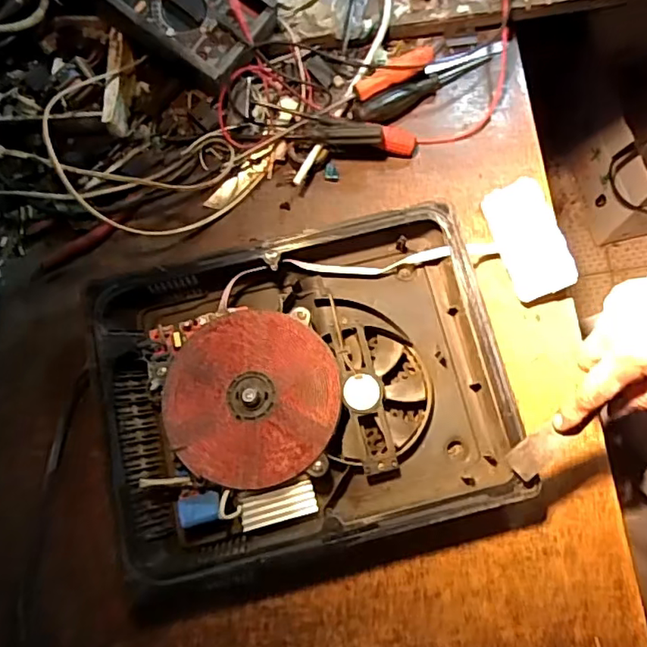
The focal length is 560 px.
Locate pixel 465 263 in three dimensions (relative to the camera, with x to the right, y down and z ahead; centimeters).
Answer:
(12.5, -5.3, 48.6)

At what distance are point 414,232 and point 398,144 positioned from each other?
0.099 m

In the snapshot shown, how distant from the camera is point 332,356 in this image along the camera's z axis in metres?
0.482

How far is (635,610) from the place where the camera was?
1.529ft

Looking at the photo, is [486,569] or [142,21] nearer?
[486,569]

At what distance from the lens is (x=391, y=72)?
542mm

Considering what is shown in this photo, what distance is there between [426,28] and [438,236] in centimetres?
23.6

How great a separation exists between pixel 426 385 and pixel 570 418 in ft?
0.427

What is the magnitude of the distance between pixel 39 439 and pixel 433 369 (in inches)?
13.95

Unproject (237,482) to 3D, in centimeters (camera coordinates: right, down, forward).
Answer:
(-6.9, 12.8, 46.3)

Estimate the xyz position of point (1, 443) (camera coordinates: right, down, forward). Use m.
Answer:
(-0.286, 0.106, 0.520)

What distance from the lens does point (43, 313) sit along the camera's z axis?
1.813 ft

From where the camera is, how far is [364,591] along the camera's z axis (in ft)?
1.572

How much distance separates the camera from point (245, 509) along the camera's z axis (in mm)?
464

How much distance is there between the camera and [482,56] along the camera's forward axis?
581 mm

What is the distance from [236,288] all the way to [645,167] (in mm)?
887

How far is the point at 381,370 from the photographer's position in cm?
49.4

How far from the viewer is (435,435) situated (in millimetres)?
494

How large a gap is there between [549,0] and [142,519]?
62.8cm

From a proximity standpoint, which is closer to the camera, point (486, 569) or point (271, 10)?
point (486, 569)

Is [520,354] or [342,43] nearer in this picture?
[520,354]
